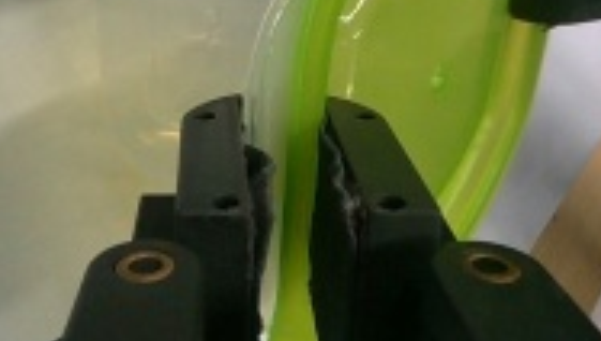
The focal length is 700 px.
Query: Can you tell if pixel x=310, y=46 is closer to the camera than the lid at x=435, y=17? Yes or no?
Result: Yes
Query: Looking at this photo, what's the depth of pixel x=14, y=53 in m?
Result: 0.151 m
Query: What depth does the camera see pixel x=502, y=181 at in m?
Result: 0.274 m
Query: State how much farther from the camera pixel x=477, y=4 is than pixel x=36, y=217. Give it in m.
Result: 0.025 m
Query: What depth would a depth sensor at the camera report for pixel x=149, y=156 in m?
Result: 0.166 m
